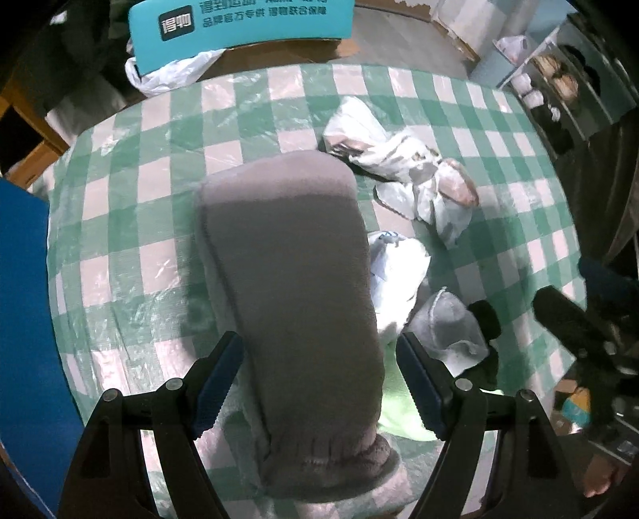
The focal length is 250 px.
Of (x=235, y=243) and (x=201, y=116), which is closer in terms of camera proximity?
(x=235, y=243)

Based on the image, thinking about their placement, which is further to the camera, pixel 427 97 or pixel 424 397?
pixel 427 97

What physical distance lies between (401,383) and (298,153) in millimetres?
160

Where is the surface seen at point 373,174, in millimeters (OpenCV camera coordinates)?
(44, -76, 184)

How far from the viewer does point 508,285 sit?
19.0 cm

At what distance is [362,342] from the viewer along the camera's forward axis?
0.11 m

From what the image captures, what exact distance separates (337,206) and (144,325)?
0.498 ft

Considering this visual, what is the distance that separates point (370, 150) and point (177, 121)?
0.16 metres

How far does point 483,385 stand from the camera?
0.395 ft

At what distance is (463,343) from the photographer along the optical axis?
0.12 metres

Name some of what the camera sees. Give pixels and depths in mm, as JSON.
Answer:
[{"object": "grey folded cloth", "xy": [296, 288], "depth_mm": 119}, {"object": "green-checked table", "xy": [152, 224], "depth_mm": 147}, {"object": "checked table", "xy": [132, 224], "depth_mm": 142}]

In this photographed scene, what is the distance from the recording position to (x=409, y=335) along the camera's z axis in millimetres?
102

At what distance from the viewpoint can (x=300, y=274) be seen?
12.1cm

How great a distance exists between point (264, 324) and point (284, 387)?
3.1 centimetres

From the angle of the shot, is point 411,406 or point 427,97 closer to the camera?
point 411,406

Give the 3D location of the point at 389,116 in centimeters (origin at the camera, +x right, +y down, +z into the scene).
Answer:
(6.6, -14.1, 18.8)

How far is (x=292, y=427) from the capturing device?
0.304 feet

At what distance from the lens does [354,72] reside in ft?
0.57
